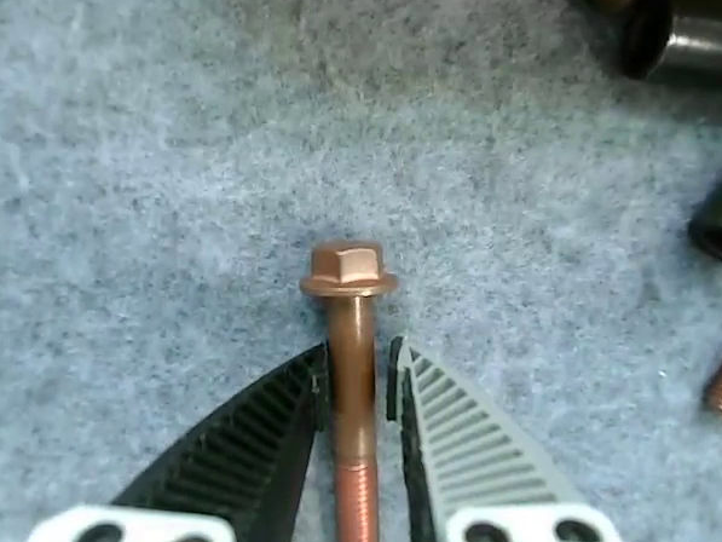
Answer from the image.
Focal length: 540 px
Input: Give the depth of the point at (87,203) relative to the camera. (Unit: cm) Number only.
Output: 11.0
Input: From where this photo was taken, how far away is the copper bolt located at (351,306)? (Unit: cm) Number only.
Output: 10.8
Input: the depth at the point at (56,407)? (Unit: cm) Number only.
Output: 11.3
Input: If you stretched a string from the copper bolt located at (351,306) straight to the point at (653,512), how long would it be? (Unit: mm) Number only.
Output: 91
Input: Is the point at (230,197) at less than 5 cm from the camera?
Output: No
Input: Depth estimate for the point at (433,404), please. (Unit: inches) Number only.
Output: 3.9
